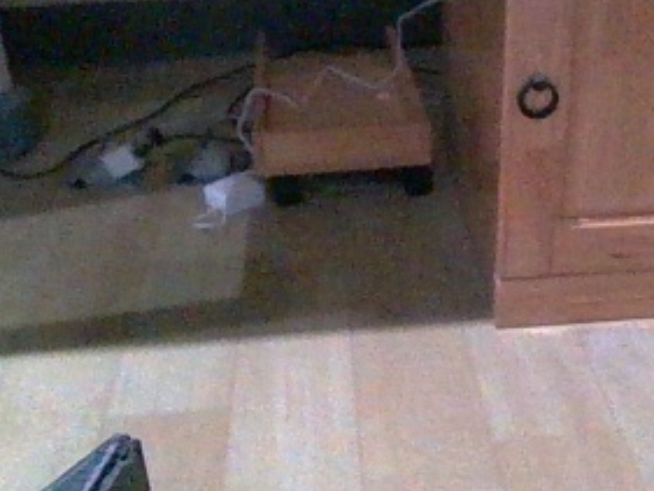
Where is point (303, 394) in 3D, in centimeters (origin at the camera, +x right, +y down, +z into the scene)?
(-2.3, 15.6, 97.6)

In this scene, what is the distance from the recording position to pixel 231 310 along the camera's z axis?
1130 mm

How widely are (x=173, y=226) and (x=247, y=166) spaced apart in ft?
0.637

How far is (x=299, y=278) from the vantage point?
1177 mm

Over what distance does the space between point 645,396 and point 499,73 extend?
364 mm

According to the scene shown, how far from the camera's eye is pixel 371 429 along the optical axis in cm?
91.9

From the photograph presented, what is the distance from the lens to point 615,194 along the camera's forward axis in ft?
3.114

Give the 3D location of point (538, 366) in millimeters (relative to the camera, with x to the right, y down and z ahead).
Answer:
(227, 130, 976)

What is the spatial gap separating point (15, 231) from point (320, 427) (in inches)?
24.87

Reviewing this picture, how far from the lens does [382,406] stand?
949 millimetres

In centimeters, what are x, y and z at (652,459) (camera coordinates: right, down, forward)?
(30.7, 20.3, 84.2)

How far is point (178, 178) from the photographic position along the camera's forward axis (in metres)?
1.456

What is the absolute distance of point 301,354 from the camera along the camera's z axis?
1037 mm

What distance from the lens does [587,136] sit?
0.925 meters

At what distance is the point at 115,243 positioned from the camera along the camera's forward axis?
129.9 centimetres
